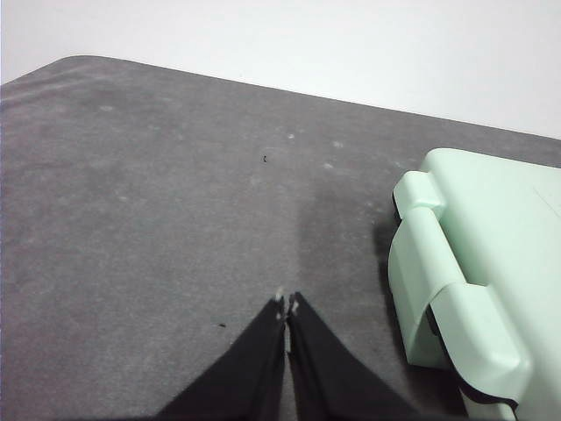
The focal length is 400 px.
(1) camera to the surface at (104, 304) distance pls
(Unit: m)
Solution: 0.257m
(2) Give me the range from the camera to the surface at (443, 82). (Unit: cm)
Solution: 68.4cm
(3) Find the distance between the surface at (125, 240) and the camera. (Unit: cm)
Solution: 31.0cm
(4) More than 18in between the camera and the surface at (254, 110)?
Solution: Yep
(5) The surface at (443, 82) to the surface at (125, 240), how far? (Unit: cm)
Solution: 59.4cm
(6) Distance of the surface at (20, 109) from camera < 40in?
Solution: Yep
